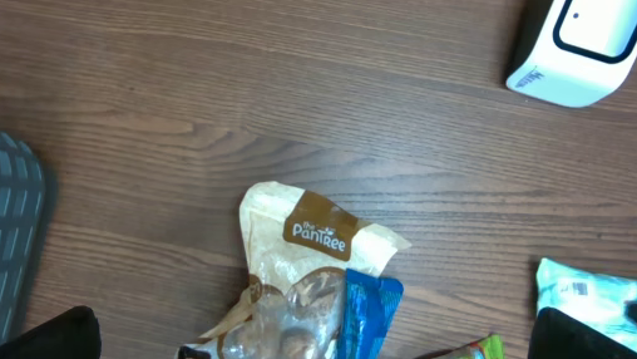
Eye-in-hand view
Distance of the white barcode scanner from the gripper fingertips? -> 41.0 centimetres
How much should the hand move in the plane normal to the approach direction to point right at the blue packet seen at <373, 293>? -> 6.0 centimetres to the right, then 18.2 centimetres down
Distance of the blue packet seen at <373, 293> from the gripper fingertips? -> 29.6 centimetres
